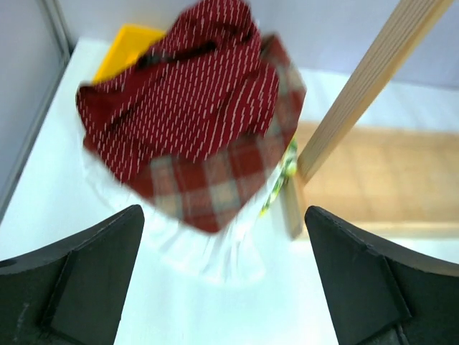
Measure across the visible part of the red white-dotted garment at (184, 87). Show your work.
Physical size ≈ 30.7 cm
Edge pixels: (86, 129), (259, 56)
Apparent size = √((259 − 86)² + (129 − 56)²) = 188 px
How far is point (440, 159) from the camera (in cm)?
65.5
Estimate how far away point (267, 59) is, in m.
0.44
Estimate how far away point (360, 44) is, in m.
0.70
